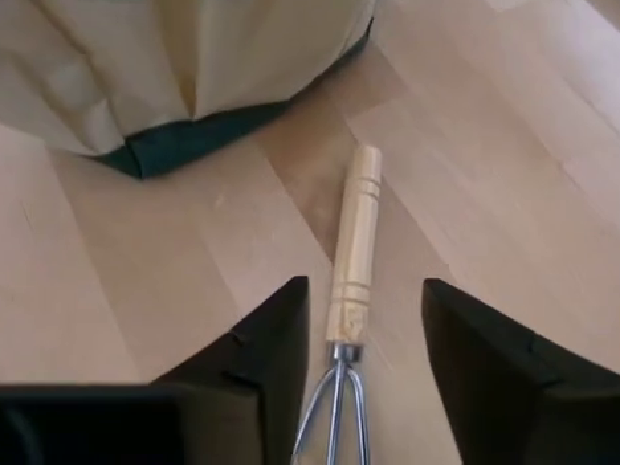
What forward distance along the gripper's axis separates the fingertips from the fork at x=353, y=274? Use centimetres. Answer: 7.1 cm.
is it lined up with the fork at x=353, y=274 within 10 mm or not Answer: No.
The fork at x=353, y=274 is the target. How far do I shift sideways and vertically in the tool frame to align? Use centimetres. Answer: Left by 0.1 cm, down by 2.9 cm.
